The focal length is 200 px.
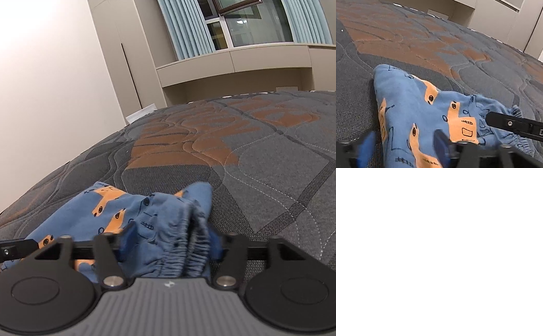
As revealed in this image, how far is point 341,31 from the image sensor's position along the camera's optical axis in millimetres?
449

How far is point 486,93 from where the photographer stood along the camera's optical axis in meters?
0.46

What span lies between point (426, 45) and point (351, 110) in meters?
0.41

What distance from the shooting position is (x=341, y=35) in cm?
43.0

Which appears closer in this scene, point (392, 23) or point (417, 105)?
point (417, 105)

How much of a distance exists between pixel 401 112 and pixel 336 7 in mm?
652

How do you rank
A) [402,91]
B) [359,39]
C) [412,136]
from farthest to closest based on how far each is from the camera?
[359,39]
[402,91]
[412,136]

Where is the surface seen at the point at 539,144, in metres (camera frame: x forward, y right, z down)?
(0.355, 0.209, 0.121)

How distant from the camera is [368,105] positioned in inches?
10.13

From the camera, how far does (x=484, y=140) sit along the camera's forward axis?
0.775ft

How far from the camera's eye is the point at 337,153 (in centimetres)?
8.0

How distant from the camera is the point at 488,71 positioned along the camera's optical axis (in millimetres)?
636

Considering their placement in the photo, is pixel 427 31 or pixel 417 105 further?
pixel 427 31

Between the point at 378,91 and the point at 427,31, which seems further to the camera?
the point at 427,31

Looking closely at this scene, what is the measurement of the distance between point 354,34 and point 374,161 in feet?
1.30

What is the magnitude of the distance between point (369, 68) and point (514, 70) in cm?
65.1

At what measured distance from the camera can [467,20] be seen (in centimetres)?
185.5

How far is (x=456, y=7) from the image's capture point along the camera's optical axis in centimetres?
209.2

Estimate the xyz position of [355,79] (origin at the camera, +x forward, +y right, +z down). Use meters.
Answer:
(0.297, -0.134, -0.007)

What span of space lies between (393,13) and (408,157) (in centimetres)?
86.6

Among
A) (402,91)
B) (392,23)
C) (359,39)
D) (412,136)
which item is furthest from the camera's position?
(392,23)

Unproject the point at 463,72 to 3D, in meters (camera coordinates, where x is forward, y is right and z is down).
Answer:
(0.527, 0.065, -0.031)

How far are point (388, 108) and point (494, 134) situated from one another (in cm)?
14.1
